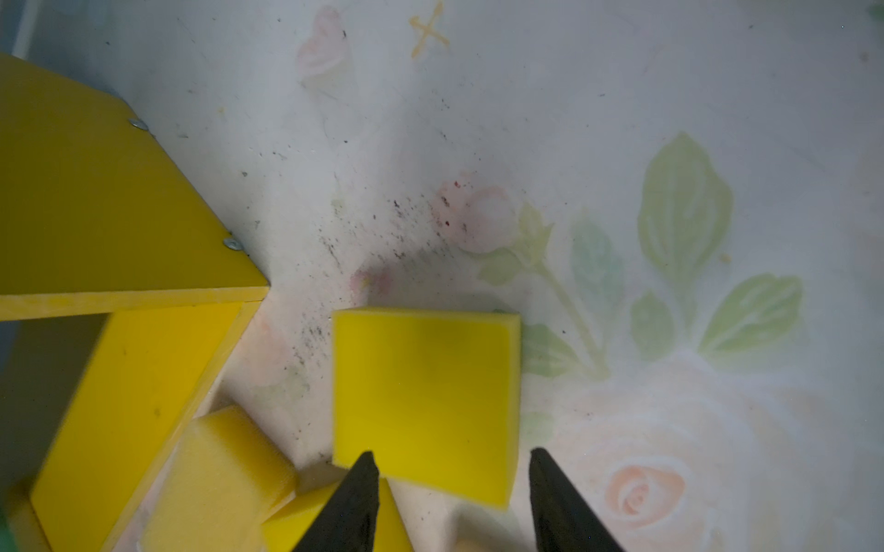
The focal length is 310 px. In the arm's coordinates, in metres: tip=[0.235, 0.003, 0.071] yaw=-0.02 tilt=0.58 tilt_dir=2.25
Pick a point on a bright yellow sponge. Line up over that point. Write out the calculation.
Bright yellow sponge: at (283, 530)
Going straight down, the gripper lands at: (475, 424)
Error right in the image: about -0.111 m
Error up in the image: about -0.075 m
Image right, in the arm's axes = (cos(yaw), sin(yaw)) = (cos(-0.02), sin(-0.02)) = (1.000, -0.020)
Image up, in the arm's axes = (-sin(yaw), cos(yaw)) = (0.020, 1.000)
Move = error right * image right + error up * image up = -0.111 * (1.000, -0.020) + (-0.075) * (0.020, 1.000) = (-0.113, -0.073) m
New position = tip + move = (0.235, 0.003) + (-0.113, -0.073) = (0.122, -0.070) m
Length of the move = sqrt((-0.113)^2 + (-0.073)^2) = 0.135 m
Lined up before moving (within 0.02 m)? 0.135 >= 0.02, so no
